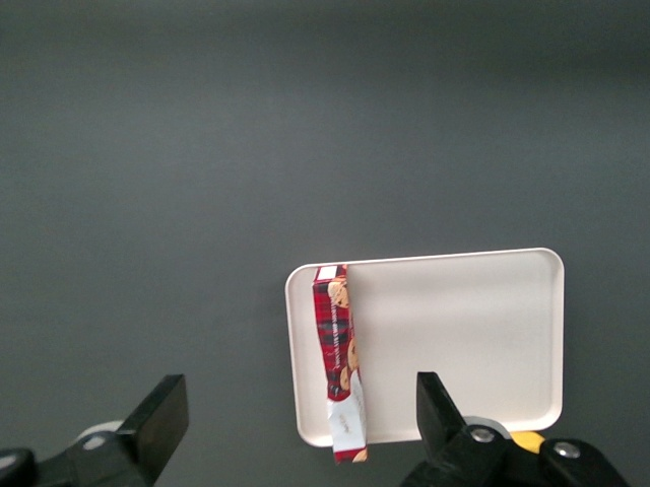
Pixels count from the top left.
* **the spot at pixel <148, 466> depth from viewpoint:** 0.117m
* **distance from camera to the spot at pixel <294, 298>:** 0.525m
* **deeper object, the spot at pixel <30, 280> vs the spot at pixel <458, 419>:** the spot at pixel <30, 280>
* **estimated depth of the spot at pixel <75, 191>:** 0.506m
